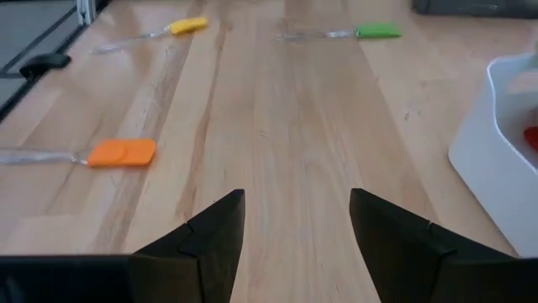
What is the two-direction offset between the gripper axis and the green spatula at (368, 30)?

The sideways and vertical offset from the gripper's axis to the green spatula at (368, 30) is 4.9 inches right and 3.3 inches up.

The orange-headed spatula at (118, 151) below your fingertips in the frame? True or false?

False.

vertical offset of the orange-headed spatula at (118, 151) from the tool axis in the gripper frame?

The TCP, moving up or down in the gripper frame to center on the orange-headed spatula at (118, 151), needs to go 1.2 inches down.

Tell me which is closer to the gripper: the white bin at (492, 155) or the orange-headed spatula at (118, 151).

Comparing the white bin at (492, 155) with the orange-headed spatula at (118, 151), the fingertips are nearer to the white bin.

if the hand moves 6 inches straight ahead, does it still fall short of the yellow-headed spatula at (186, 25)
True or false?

true

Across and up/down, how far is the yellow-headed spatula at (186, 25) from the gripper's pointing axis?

The alignment correction needed for the yellow-headed spatula at (186, 25) in the gripper frame is 5.5 inches left and 3.7 inches up.

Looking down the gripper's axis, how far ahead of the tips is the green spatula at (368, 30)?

The approach depth from the fingertips to the green spatula at (368, 30) is about 12.6 inches.

